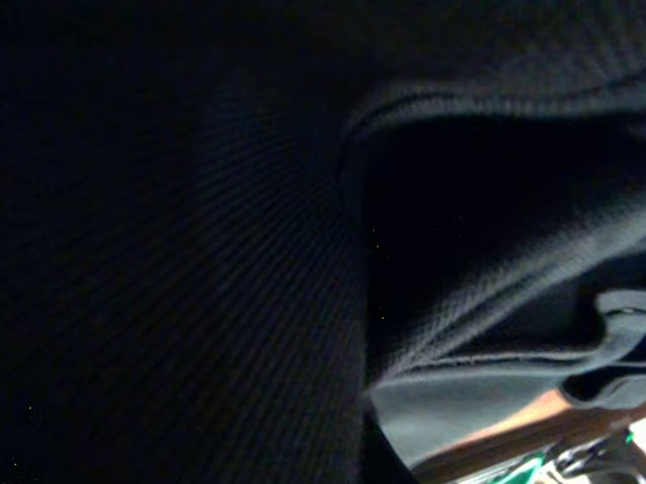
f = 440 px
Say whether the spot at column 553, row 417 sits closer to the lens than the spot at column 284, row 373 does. No.
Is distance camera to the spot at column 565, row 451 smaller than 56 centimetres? Yes.
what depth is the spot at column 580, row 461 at 45.8 centimetres.
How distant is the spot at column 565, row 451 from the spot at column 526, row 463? 4.2 centimetres.
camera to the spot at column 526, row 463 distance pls 40.0 centimetres.
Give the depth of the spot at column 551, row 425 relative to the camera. 40.6 centimetres.
